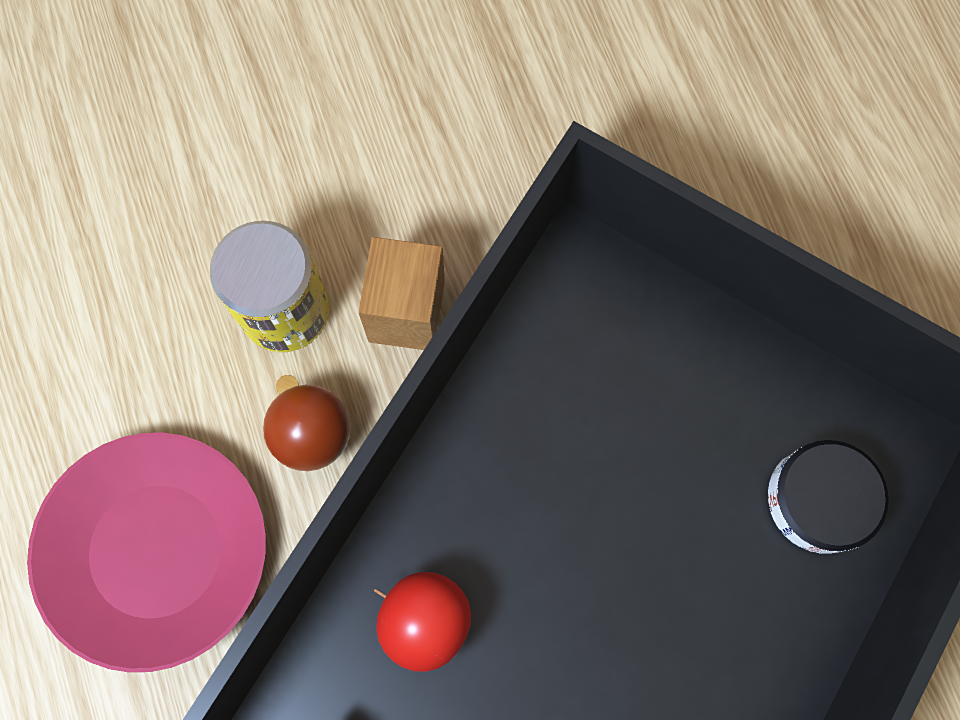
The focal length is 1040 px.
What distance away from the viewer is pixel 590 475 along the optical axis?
82.8 cm

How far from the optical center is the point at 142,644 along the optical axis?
2.564ft

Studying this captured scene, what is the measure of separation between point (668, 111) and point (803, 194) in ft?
0.448

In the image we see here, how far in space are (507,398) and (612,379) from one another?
0.087m

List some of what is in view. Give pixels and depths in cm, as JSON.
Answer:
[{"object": "block", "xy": [402, 293], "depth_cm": 77.7}, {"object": "ball", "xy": [306, 427], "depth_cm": 77.1}]

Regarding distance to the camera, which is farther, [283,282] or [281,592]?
[283,282]

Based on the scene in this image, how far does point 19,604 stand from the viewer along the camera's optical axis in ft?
2.627

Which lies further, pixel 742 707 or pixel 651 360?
pixel 651 360

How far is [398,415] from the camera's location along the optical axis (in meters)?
0.719

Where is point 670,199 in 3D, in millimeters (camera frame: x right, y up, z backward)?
(142, 120, -776)

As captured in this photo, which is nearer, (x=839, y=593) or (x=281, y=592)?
(x=281, y=592)

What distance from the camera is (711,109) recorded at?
2.991 ft

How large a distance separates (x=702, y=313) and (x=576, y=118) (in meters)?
0.204

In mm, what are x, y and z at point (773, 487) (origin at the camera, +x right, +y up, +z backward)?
(228, -99, -808)

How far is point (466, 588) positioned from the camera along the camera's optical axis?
0.805 metres

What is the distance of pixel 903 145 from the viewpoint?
906 millimetres

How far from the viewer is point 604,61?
3.025ft

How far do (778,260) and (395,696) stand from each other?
1.419 feet
